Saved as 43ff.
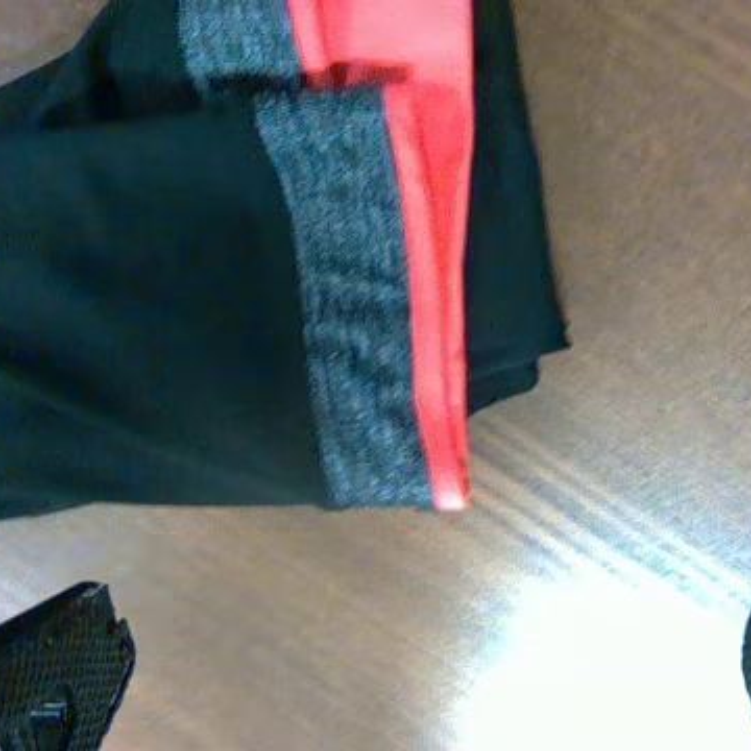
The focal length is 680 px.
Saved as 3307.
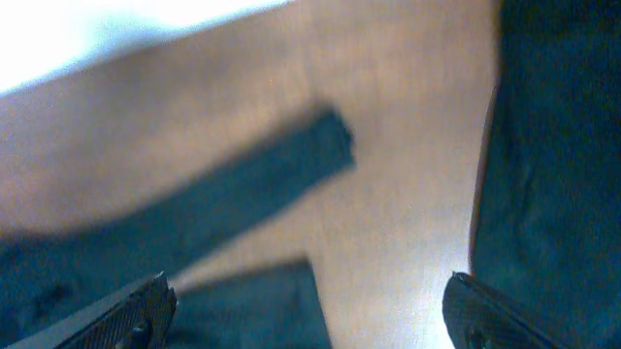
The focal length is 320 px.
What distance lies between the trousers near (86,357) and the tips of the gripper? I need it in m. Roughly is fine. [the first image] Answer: 0.18 meters.
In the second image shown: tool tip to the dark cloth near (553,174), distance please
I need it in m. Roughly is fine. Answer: 0.29 meters.
